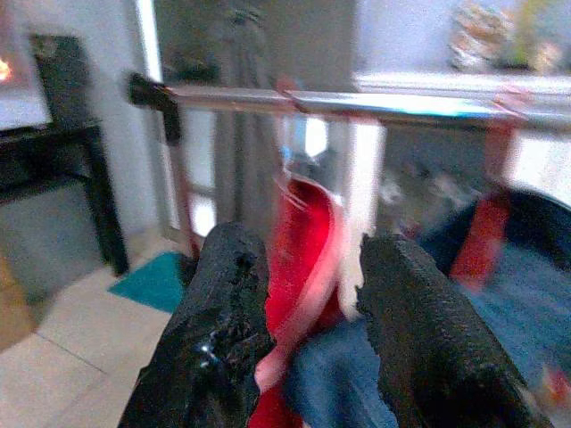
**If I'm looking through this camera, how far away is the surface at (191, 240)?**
40.1 cm.

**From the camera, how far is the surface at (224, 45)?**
103.8 cm.

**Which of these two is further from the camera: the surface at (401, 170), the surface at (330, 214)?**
The surface at (401, 170).

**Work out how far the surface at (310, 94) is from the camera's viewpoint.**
29.1 cm.

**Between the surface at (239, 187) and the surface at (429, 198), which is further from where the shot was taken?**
The surface at (239, 187).

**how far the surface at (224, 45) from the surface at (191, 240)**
82.3 cm.

